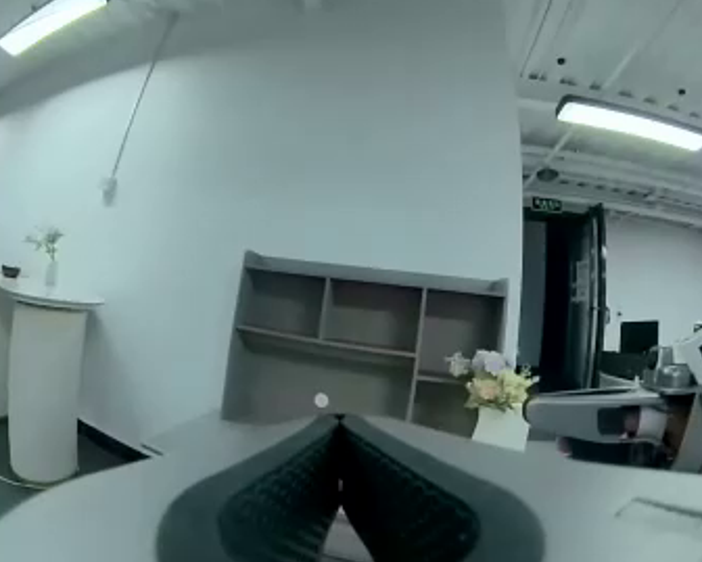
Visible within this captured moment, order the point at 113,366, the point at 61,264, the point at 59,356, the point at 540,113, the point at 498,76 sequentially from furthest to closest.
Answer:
the point at 540,113, the point at 61,264, the point at 113,366, the point at 498,76, the point at 59,356

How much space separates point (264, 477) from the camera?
70 millimetres

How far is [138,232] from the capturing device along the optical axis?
1.307 metres

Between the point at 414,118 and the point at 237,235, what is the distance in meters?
0.860

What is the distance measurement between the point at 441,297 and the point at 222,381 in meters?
0.879

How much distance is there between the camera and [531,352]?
11.789 feet

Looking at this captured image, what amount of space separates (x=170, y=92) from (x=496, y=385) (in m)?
1.977

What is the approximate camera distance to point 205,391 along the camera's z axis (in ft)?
3.796

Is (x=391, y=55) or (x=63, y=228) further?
(x=63, y=228)

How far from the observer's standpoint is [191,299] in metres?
1.215

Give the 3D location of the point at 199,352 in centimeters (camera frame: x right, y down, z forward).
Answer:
(-60.5, 29.2, 118.1)

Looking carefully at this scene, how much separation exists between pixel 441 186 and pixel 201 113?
1.192 meters

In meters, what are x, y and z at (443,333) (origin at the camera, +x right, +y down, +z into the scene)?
(0.316, 0.179, 1.051)

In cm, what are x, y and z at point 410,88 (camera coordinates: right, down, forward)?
(25.6, -80.3, 117.9)

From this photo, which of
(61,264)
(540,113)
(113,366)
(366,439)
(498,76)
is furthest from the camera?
(540,113)

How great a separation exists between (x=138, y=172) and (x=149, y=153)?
11.1 cm

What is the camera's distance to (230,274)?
120.0 centimetres

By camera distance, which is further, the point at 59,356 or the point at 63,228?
the point at 63,228

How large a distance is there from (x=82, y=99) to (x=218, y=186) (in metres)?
1.557

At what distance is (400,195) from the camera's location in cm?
113.2

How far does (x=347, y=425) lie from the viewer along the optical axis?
102 millimetres

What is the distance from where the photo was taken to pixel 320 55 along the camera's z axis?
127.1 centimetres

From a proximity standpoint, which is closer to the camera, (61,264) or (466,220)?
(466,220)
